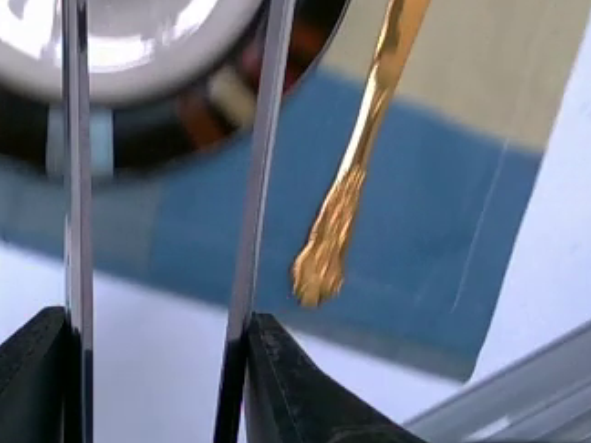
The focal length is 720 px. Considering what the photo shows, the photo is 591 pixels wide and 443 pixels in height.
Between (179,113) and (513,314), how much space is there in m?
0.20

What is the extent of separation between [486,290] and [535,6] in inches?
5.44

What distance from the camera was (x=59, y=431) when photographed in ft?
0.40

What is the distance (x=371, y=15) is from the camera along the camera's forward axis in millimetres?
335

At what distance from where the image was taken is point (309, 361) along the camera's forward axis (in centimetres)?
11.3

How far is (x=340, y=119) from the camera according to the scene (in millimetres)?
335

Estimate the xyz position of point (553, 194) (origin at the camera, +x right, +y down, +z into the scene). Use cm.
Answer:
(12.7, -1.3, 38.0)

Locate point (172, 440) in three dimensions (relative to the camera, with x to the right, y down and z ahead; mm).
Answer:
(-57, 102, 325)

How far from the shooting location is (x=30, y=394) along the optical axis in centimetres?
10.1

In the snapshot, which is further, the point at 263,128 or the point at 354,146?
the point at 354,146

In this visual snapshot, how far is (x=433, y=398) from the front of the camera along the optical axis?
37.0 cm

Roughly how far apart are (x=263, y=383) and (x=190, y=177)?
0.22 meters

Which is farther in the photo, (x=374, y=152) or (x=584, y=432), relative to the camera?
(x=584, y=432)

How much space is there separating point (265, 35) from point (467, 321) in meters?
0.17

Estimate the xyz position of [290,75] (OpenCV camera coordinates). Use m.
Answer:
(-0.003, -0.062, 0.310)

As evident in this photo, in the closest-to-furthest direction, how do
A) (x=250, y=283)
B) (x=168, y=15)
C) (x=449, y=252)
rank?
1. (x=168, y=15)
2. (x=250, y=283)
3. (x=449, y=252)

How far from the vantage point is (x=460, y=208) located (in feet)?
1.19

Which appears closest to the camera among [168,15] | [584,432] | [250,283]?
[168,15]

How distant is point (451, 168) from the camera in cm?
35.7

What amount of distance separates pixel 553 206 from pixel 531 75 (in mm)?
66

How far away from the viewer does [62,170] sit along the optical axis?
27.4 centimetres

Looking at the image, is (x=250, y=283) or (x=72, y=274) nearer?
(x=72, y=274)

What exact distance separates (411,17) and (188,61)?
4.30 inches
